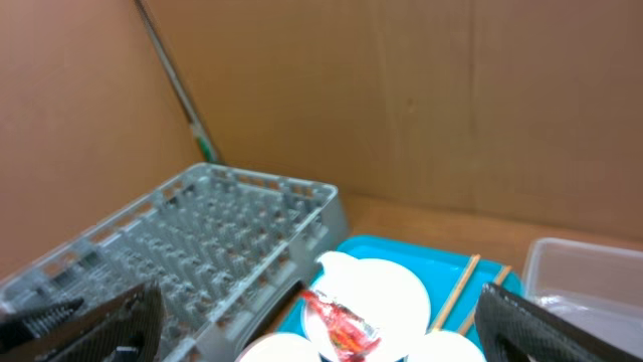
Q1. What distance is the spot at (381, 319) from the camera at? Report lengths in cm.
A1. 47.8 cm.

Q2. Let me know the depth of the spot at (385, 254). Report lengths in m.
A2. 0.587 m.

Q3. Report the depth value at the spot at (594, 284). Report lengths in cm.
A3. 40.6 cm.

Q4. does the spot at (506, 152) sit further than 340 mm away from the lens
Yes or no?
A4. Yes.

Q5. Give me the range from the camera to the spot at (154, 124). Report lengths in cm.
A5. 99.4 cm.

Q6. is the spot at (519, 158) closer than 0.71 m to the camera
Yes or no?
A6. Yes.

